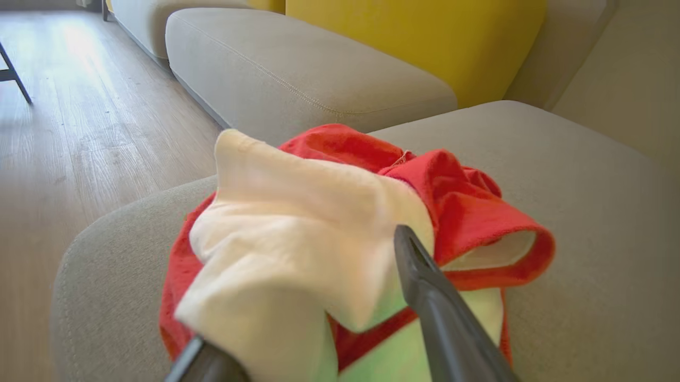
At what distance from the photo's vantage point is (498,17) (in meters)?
0.723

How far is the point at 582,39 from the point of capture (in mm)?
811

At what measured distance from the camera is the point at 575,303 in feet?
0.689

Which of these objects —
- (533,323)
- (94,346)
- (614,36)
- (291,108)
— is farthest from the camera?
(614,36)

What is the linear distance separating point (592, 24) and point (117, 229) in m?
1.273

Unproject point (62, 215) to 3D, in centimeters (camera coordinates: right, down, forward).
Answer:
(-66.8, 6.1, 61.0)

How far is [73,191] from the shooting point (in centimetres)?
66.8

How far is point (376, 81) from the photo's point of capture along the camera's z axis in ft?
1.953

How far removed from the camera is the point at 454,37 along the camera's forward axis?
0.789 metres

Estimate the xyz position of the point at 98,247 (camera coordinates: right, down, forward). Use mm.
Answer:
(-185, 44, 196)

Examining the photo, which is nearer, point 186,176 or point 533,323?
point 533,323

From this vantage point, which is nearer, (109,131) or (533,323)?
(533,323)

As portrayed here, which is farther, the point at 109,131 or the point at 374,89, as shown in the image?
the point at 109,131

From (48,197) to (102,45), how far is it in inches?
55.17

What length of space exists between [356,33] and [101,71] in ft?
4.056

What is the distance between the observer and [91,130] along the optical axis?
2.878 ft

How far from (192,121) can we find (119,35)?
4.435 feet

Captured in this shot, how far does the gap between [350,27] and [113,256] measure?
1127mm

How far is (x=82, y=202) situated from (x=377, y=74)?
80.9cm

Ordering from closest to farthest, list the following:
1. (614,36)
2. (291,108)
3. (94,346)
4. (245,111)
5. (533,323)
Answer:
1. (94,346)
2. (533,323)
3. (291,108)
4. (245,111)
5. (614,36)

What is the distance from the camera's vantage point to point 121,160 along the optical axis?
2.577 feet

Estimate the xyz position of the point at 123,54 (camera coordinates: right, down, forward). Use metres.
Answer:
(-1.217, -0.769, 1.440)

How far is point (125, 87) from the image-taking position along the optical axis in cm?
114.0
